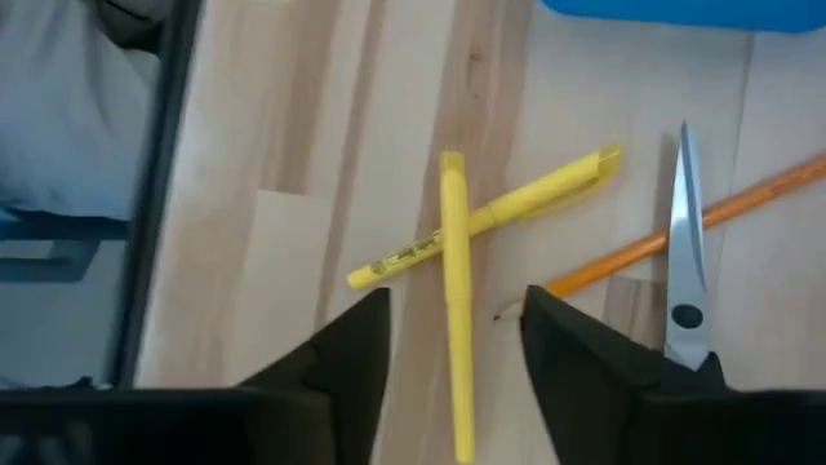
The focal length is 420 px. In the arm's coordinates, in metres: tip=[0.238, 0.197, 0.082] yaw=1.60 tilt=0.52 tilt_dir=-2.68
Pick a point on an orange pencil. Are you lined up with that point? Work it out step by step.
Orange pencil: at (798, 176)
Where the gripper would land: (484, 295)
Offset right in the image ≈ 0.128 m
Offset up in the image ≈ 0.049 m
Image right, in the arm's axes = (cos(yaw), sin(yaw)) = (cos(1.60), sin(1.60)) = (-0.029, 1.000)
Image up, in the arm's axes = (-sin(yaw), cos(yaw)) = (-1.000, -0.029)
Move = offset right × image right + offset up × image up = 0.128 × (-0.029, 1.000) + 0.049 × (-1.000, -0.029) = (-0.053, 0.127) m
Goal = tip + move = (0.238, 0.197) + (-0.053, 0.127) = (0.185, 0.324) m
Distance to move = √((-0.053)² + 0.127²) = 0.138 m
Lined up (within 0.02 m)? 0.138 ≥ 0.02, so no
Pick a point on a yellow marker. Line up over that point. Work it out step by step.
Yellow marker: at (558, 189)
Where the gripper would land: (484, 295)
Offset right in the image ≈ 0.032 m
Offset up in the image ≈ 0.046 m
Image right, in the arm's axes = (cos(yaw), sin(yaw)) = (cos(1.60), sin(1.60)) = (-0.029, 1.000)
Image up, in the arm's axes = (-sin(yaw), cos(yaw)) = (-1.000, -0.029)
Move = offset right × image right + offset up × image up = 0.032 × (-0.029, 1.000) + 0.046 × (-1.000, -0.029) = (-0.047, 0.031) m
Goal = tip + move = (0.238, 0.197) + (-0.047, 0.031) = (0.191, 0.228) m
Distance to move = √((-0.047)² + 0.031²) = 0.056 m
Lined up before moving (within 0.02 m)? 0.056 ≥ 0.02, so no
